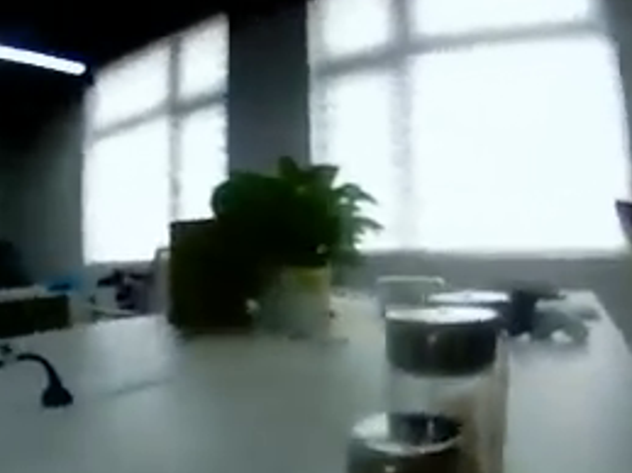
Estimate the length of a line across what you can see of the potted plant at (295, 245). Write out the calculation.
Physical span ≈ 29.9 cm
Edges: (246, 267), (367, 214)
Span in pixels = √((367 − 246)² + (267 − 214)²) = 132 px
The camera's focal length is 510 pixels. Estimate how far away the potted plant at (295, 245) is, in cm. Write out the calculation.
Depth = focal length × physical span / span in pixels = 510 × 29.9 / 132 = 115.5 cm
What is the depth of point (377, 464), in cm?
16.9
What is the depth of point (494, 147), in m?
2.491
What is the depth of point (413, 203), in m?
2.771
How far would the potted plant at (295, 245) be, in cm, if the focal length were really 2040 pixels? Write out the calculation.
Depth = focal length × physical span / span in pixels = 2040 × 29.9 / 132 = 462.1 cm
